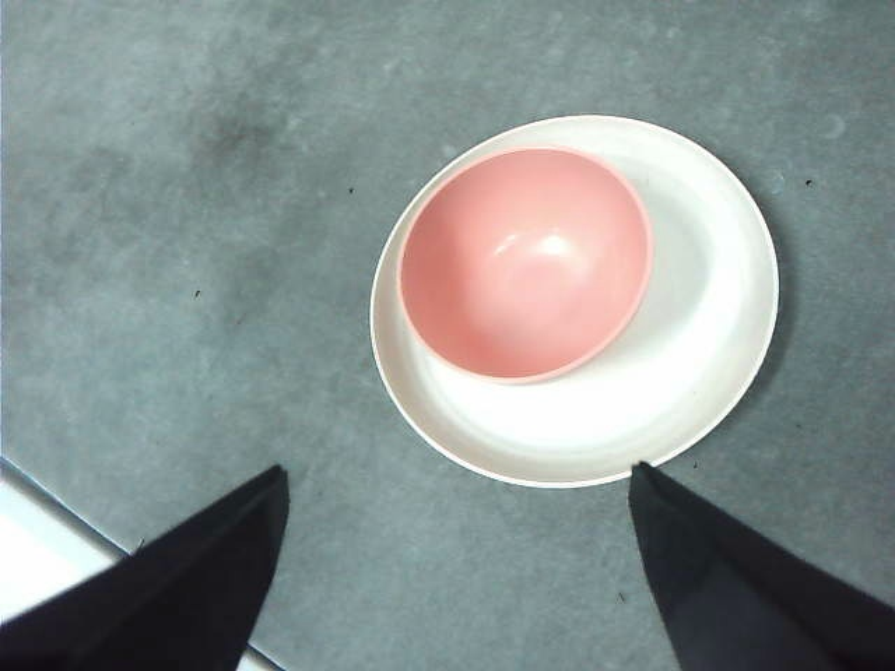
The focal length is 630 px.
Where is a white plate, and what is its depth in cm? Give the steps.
Position in the image: (660, 387)
Opposite edges: (371, 301), (776, 301)
Size in pixels = 776 - 371 = 405 px
Physical size: about 20.3 cm
Depth = focal length * physical size / size in pixels = 630 * 20.3 / 405 = 31.6 cm
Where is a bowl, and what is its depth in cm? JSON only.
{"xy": [526, 255], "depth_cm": 35.6}
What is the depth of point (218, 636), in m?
0.095
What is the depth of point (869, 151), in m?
0.319
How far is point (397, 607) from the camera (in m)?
0.308
